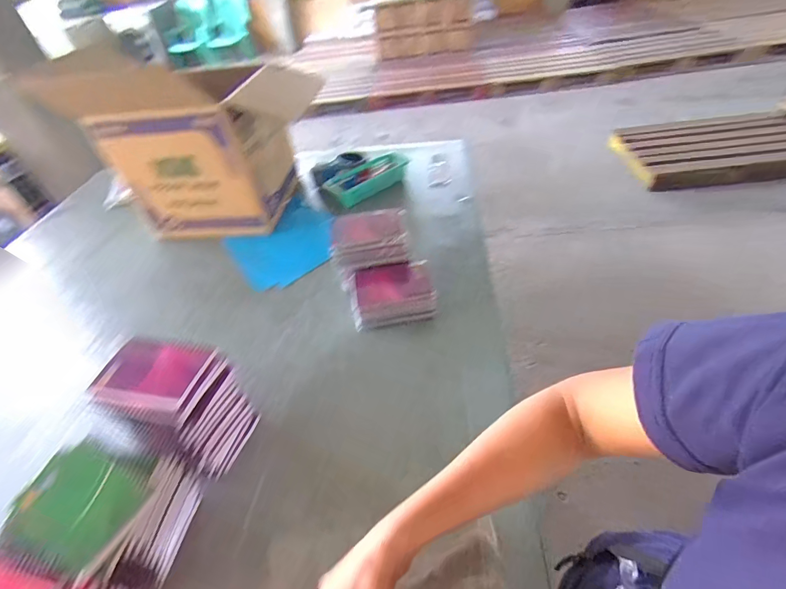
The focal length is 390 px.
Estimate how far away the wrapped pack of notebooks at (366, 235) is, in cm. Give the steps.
Opposite edges: (331, 245), (408, 235)
Real span ≈ 14.0 cm
Span in the image = √((408 - 331)² + (245 - 235)²) = 78 px
Distance = focal length × real span / span in the image = 390 × 14.0 / 78 = 70.0 cm
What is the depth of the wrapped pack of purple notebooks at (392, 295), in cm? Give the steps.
Opposite edges: (351, 306), (436, 290)
Real span ≈ 14.7 cm
Span in the image = √((436 - 351)² + (306 - 290)²) = 86 px
Distance = focal length × real span / span in the image = 390 × 14.7 / 86 = 66.7 cm
